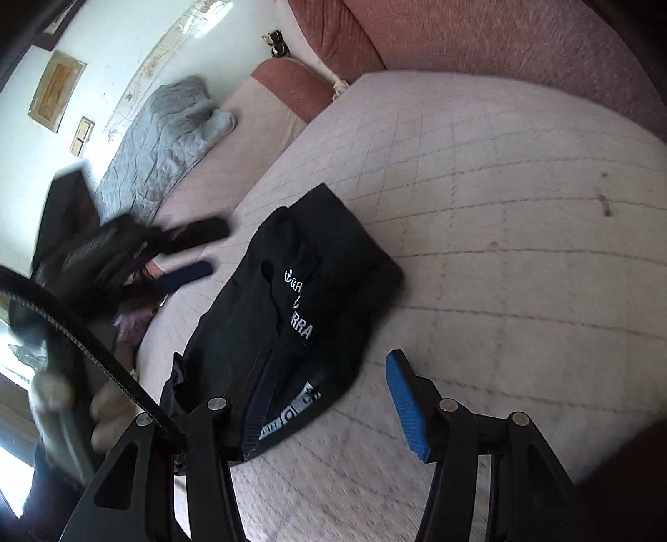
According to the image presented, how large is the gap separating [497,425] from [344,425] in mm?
117

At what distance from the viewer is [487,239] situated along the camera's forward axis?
0.144 meters

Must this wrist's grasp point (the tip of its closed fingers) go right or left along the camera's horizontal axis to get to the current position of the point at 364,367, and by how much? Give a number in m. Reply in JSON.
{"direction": "right", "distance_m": 0.023}

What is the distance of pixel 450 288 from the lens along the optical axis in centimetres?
15.1

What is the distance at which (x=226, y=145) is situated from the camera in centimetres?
55.7

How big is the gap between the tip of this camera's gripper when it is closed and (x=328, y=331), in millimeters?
53

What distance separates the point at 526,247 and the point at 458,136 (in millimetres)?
145

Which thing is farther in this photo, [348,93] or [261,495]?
[348,93]

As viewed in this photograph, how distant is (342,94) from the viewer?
49.3cm

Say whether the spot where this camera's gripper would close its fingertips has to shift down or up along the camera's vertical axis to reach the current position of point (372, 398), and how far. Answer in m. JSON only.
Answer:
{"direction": "down", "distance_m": 0.036}

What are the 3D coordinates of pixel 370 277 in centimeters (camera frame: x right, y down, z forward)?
(2.9, -0.6, 17.9)

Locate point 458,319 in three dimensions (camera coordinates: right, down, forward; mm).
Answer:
(78, 20, 140)

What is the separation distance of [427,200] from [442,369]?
0.443 ft

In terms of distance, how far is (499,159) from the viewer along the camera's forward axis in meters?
0.157

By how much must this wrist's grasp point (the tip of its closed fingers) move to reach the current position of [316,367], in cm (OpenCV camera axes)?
(-1.1, 2.1, 4.8)

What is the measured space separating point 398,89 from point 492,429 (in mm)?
470

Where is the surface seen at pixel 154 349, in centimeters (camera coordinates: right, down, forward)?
(-55.4, 19.7, 65.8)

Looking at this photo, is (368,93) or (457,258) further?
(368,93)

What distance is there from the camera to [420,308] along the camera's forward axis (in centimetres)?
16.1

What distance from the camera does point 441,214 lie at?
0.178 meters

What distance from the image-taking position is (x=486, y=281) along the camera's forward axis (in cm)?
13.6

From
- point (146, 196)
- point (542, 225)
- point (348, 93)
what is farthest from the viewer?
point (146, 196)

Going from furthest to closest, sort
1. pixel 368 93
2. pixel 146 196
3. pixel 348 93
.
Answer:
pixel 146 196
pixel 348 93
pixel 368 93

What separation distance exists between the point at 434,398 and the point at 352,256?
117mm

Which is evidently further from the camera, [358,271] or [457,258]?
[358,271]

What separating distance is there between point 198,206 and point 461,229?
2.332 ft

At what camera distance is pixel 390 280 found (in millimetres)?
177
